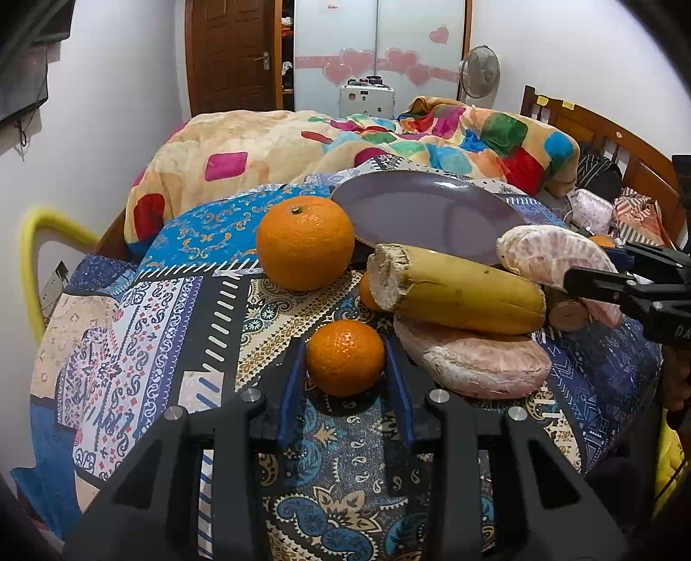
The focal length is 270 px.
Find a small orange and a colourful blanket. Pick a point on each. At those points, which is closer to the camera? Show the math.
Small orange: pixel (344, 351), depth ≈ 10.7 cm
Colourful blanket: pixel (221, 154), depth ≈ 48.8 cm
Compare the depths: 10.7 < 48.8
Closer: small orange
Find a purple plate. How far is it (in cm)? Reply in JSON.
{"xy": [421, 209], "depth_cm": 26.0}
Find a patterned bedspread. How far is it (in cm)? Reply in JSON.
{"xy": [344, 491], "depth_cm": 8.4}
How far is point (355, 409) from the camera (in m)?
0.116
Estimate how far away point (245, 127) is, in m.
0.605
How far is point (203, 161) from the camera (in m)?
0.482
